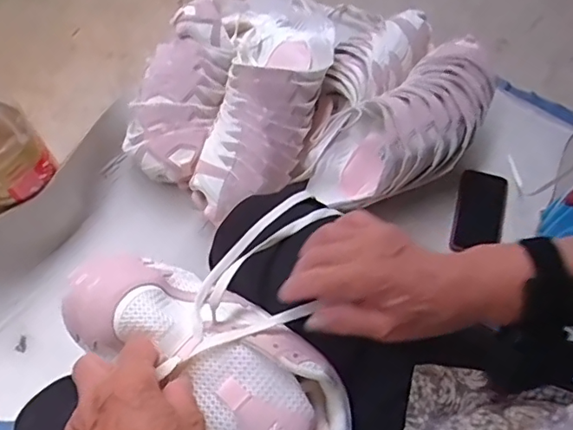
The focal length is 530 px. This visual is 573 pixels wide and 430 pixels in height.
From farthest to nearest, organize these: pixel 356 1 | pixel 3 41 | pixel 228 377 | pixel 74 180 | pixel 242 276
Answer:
pixel 356 1 → pixel 3 41 → pixel 74 180 → pixel 242 276 → pixel 228 377

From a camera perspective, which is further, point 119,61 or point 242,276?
point 119,61

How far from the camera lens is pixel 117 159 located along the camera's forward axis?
949 millimetres

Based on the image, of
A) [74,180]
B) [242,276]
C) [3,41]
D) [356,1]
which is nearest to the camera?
[242,276]

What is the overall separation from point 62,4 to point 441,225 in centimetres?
96.6

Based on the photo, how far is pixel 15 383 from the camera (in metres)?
0.832

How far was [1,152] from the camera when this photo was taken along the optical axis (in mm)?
742

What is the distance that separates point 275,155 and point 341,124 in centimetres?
13.5

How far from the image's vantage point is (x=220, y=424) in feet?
1.177

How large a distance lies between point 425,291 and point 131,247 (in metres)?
0.763

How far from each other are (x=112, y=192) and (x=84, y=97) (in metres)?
0.297

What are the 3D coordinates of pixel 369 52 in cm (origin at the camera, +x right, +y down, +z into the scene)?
(15.3, -29.9, 97.5)

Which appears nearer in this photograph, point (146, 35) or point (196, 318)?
point (196, 318)

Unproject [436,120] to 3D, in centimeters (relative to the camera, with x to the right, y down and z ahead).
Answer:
(24.3, -15.3, 86.2)

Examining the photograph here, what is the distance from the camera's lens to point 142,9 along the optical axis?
1.233 metres

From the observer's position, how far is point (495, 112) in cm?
109.9

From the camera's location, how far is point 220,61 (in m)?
0.952

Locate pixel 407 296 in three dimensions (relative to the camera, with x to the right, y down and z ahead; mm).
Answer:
(77, 52, 341)

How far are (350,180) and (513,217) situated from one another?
0.318m

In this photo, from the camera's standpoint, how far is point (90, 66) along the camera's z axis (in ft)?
3.826

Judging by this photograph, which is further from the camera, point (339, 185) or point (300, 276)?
point (339, 185)

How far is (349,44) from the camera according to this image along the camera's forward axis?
102.1cm

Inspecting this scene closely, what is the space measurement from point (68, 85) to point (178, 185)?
0.399 metres
